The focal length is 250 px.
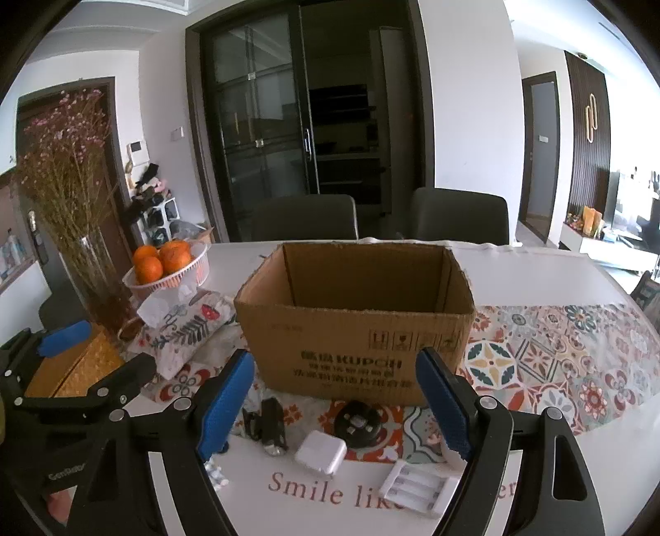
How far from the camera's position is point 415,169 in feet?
4.89

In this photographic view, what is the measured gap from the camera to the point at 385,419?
0.891 feet

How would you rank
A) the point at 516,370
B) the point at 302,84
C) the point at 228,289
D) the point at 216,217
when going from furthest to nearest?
the point at 216,217 > the point at 302,84 > the point at 228,289 > the point at 516,370

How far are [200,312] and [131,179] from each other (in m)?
1.90

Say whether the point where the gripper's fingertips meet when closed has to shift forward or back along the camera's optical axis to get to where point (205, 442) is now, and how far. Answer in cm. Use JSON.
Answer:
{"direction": "back", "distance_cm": 7.0}

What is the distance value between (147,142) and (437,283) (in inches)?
90.63

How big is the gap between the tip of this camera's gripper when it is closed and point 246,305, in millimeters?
138

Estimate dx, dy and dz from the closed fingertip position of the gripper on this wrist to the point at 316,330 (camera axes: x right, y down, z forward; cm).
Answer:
(-1.7, 0.6, 9.9)

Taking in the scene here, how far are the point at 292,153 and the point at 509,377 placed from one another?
5.362 feet

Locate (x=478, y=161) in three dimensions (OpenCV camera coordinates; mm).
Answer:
(844, -717, 1189)

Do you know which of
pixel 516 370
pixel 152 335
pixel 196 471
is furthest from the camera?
pixel 152 335

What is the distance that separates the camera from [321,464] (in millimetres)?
207

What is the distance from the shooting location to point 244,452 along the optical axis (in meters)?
0.24

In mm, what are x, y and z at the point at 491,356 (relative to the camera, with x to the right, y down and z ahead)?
(241, 112, 325)

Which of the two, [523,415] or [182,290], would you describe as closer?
[523,415]

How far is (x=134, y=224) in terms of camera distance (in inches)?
59.70

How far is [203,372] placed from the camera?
352 millimetres

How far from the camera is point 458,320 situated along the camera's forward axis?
19.2cm

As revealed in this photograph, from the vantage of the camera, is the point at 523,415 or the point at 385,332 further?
the point at 385,332

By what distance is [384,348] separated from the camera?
223mm

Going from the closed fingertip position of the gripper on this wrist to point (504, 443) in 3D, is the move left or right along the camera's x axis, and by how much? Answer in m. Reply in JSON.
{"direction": "right", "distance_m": 0.048}

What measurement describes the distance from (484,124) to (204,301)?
157.5 cm

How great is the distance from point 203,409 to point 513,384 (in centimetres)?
37.5

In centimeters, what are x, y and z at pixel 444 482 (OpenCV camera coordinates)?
(11.2, 20.0, 18.0)

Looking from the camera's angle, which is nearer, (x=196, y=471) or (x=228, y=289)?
(x=196, y=471)

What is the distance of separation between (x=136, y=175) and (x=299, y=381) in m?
2.16

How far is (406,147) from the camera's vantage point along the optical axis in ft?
4.67
